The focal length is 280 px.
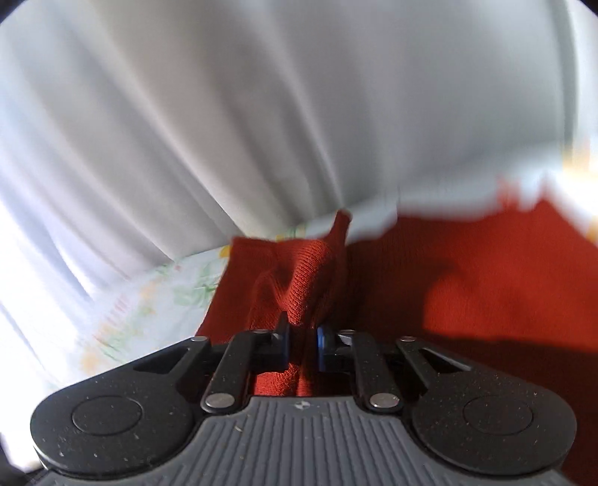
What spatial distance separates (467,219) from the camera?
20.9 cm

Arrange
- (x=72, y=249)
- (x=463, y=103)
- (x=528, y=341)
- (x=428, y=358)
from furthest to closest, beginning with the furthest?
1. (x=72, y=249)
2. (x=463, y=103)
3. (x=528, y=341)
4. (x=428, y=358)

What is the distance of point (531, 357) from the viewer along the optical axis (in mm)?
112

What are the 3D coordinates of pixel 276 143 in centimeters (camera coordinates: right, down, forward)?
(-3.3, -12.9, 30.9)

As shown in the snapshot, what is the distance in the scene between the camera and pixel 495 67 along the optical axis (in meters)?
0.191

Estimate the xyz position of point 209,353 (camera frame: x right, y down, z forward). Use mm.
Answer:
(-31, 32, 83)

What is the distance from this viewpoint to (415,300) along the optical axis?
0.572ft

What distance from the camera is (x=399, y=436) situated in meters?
0.045

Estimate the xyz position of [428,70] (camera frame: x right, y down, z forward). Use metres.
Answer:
(0.125, -0.185, 0.217)

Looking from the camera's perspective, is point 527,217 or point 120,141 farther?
point 120,141

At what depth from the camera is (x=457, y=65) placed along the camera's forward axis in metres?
0.204

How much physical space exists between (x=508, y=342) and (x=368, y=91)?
25.7cm

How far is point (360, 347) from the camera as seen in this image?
8.3cm

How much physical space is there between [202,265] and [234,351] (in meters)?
0.327

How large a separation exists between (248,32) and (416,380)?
304 millimetres

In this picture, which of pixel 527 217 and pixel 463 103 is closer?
pixel 527 217

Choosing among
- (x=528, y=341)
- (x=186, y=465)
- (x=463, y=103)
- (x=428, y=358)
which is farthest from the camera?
(x=463, y=103)

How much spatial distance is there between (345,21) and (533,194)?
9.34 inches

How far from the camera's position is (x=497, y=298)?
14.9 centimetres

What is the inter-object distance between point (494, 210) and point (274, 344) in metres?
0.214

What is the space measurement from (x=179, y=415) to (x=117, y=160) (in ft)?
1.319

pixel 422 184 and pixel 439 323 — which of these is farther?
pixel 422 184

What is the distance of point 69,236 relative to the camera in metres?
0.458
